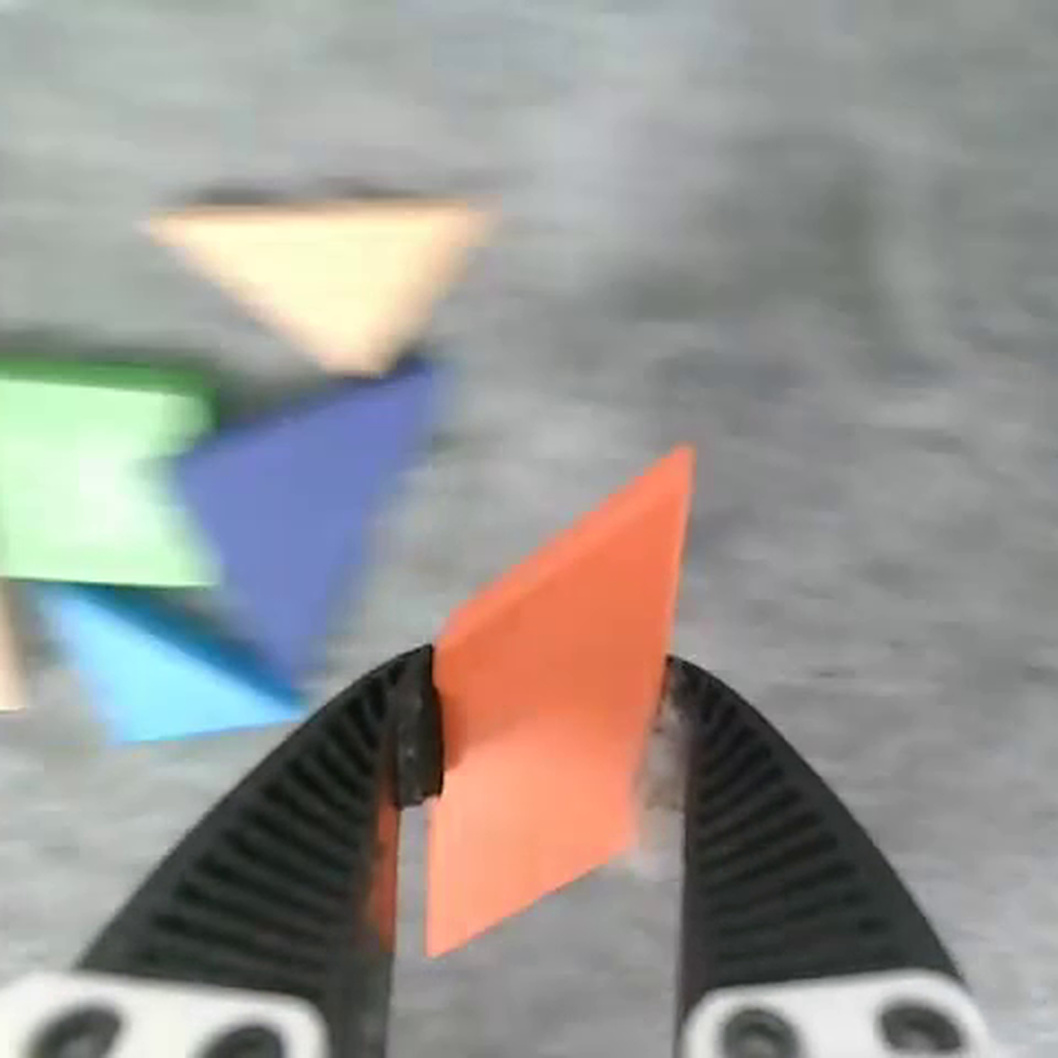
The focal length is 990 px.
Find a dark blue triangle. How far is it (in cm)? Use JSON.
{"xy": [287, 490], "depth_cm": 15.7}
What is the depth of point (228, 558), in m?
0.159
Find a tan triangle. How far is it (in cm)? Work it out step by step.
Position in the image: (344, 276)
Edges: (318, 206), (324, 364)
Size in pixels = sqrt((324 - 318)**2 + (364 - 206)**2) = 158 px
True size ~ 2.4 cm
Distance from the camera = focal length * true size / size in pixels = 990 * 2.4 / 158 = 15.0 cm
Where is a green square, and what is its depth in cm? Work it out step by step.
Position in the image: (71, 441)
Edges: (83, 364), (83, 580)
Size in pixels = 580 - 364 = 216 px
True size ~ 3.6 cm
Distance from the camera = focal length * true size / size in pixels = 990 * 3.6 / 216 = 16.5 cm
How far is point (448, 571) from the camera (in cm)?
17.3
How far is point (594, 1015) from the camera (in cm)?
21.5
